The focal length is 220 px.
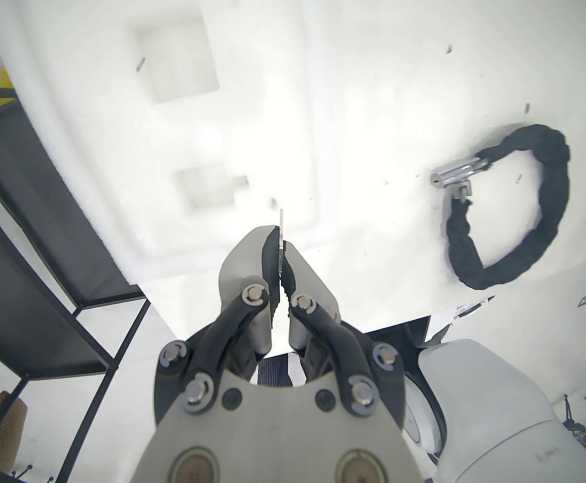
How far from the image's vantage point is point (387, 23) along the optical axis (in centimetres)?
16.1

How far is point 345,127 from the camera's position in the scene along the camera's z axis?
0.197 meters

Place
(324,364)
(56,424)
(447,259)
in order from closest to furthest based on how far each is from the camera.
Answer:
(324,364), (447,259), (56,424)

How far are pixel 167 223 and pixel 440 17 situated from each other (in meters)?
0.288

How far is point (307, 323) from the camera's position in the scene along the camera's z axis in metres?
0.082

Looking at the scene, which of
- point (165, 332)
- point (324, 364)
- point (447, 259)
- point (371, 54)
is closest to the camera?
point (324, 364)

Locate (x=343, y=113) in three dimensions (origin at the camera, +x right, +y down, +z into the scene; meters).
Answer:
(0.057, -0.118, 0.191)

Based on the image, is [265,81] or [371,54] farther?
[371,54]

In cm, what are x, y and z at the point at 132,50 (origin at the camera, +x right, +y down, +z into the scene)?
(-9.4, -12.4, 12.8)

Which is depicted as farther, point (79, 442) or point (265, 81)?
point (79, 442)

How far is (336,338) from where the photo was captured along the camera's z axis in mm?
75

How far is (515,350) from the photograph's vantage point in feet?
5.778

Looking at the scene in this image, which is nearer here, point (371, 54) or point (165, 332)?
point (371, 54)

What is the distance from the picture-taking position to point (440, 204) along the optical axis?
25.0 centimetres

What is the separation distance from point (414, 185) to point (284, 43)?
187mm

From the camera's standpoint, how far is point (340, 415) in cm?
5.6

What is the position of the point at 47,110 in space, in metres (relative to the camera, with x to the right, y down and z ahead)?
(-0.150, -0.087, 0.126)

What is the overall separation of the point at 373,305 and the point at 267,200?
0.239m

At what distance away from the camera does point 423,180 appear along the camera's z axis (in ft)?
0.764

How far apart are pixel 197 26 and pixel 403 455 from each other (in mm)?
219

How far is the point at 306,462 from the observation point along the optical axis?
0.047m

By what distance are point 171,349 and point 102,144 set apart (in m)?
0.157

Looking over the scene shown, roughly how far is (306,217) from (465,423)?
0.442 m
